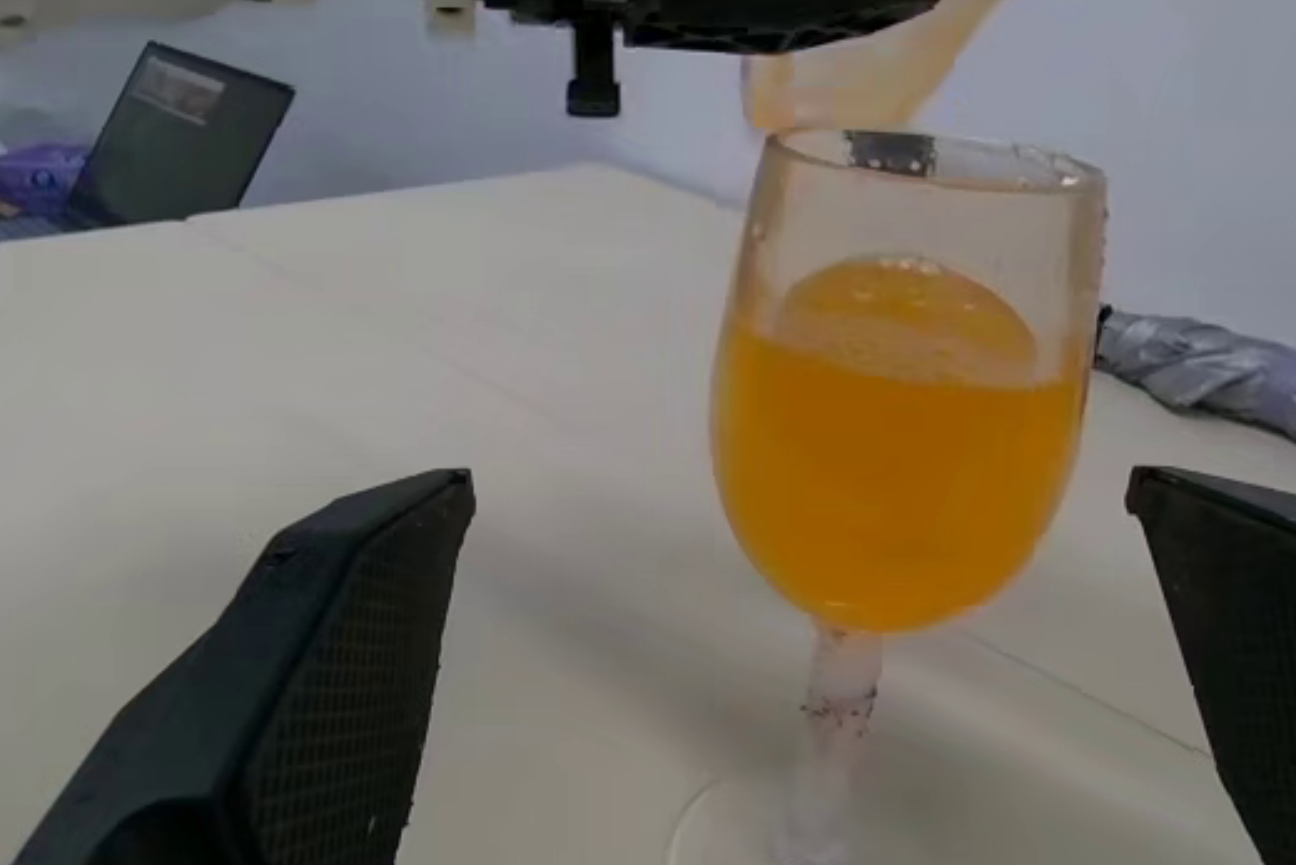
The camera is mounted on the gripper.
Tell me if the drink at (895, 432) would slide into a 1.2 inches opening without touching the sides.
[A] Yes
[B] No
B

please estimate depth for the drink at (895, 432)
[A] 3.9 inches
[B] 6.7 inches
B

